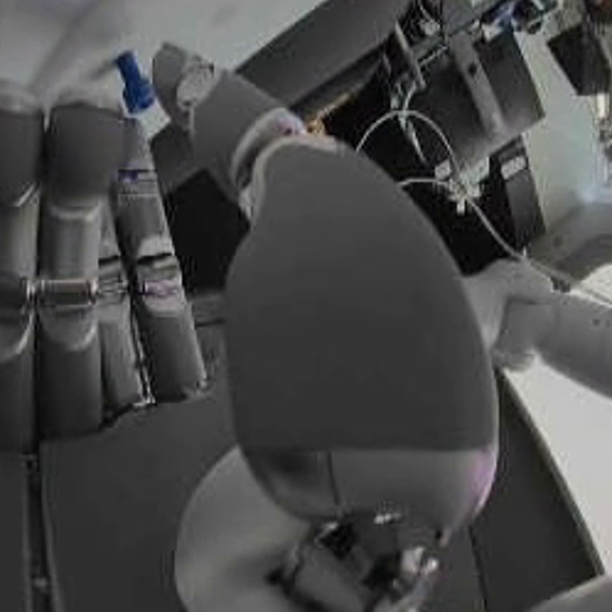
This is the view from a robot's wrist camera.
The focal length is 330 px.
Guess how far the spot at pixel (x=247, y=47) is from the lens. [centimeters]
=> The depth is 19.1 cm.
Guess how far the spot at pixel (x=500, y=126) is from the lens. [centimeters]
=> The depth is 112.3 cm.
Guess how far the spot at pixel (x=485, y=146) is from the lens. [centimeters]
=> The depth is 119.5 cm.
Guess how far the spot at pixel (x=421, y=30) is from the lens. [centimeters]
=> The depth is 158.0 cm.
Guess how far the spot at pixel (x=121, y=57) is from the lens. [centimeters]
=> The depth is 9.9 cm.
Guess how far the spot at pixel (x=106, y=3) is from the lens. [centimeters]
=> The depth is 7.2 cm.
